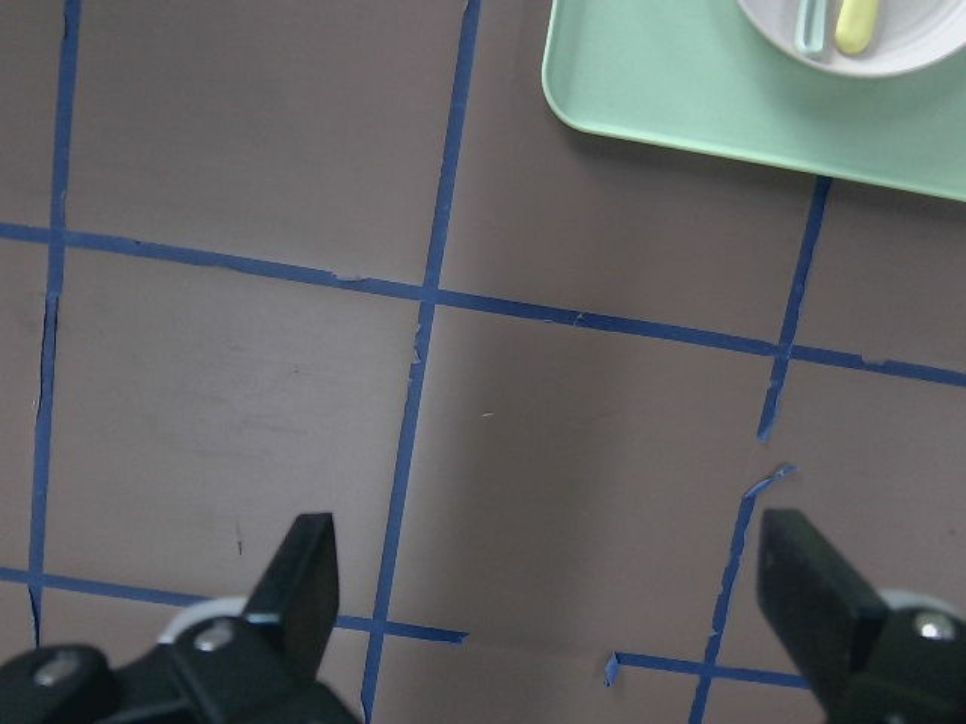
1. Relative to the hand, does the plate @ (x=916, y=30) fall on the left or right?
right
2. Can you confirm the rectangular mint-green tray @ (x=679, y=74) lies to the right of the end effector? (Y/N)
Y
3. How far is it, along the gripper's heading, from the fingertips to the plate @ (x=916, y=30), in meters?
0.315 m
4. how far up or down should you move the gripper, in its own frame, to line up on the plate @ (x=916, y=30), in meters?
up: 0.178 m
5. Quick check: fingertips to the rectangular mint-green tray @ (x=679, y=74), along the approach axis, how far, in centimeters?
31.4 cm
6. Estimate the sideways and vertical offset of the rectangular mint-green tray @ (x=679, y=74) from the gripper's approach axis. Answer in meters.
right: 0.095 m, up: 0.153 m
